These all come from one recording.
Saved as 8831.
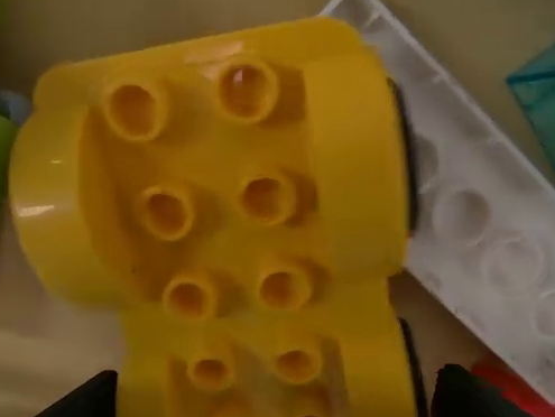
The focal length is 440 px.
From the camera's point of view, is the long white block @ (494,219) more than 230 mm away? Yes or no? no
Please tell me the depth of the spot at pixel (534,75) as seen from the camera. 92 mm
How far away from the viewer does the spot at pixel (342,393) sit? 77 mm
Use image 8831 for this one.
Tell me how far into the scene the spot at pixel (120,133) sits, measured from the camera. 63 mm
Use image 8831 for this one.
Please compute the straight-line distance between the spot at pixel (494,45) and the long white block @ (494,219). 37 mm
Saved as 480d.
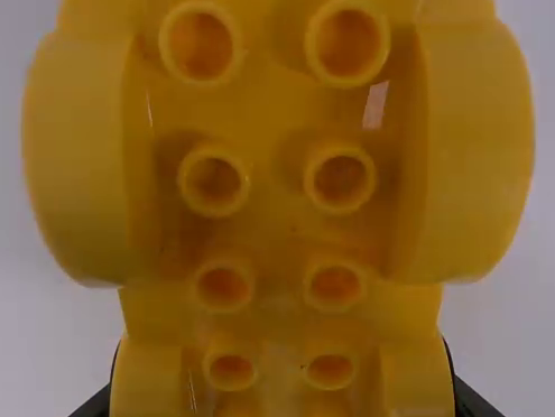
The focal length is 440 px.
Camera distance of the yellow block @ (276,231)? 64 mm
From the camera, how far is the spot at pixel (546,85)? 116 mm
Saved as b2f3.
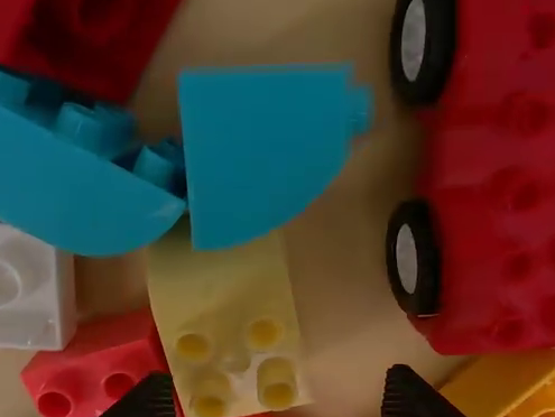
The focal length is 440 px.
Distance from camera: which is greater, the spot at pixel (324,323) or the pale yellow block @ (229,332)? the spot at pixel (324,323)
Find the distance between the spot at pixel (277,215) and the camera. 82 mm
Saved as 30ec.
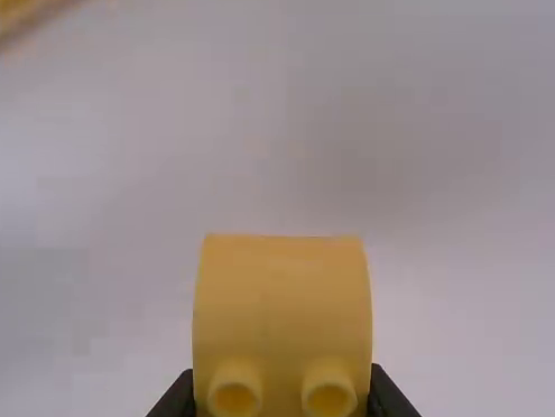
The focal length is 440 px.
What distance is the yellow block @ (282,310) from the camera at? 79 mm
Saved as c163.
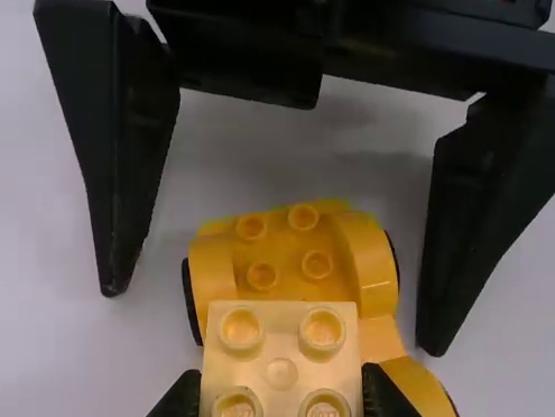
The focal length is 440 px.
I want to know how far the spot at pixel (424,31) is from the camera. 103 mm
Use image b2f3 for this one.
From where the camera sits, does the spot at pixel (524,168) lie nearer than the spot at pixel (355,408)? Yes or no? yes
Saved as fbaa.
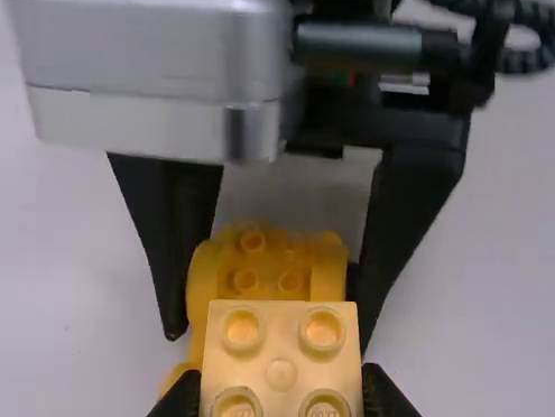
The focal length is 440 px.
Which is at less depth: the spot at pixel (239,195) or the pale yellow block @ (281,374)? the pale yellow block @ (281,374)
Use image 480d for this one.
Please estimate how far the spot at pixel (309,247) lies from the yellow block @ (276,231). 5 mm
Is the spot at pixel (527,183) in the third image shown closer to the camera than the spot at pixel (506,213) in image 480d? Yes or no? no
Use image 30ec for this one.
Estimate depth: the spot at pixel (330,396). 75 mm
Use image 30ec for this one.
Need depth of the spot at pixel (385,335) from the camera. 195 mm
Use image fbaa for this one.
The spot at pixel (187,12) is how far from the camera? 68 mm
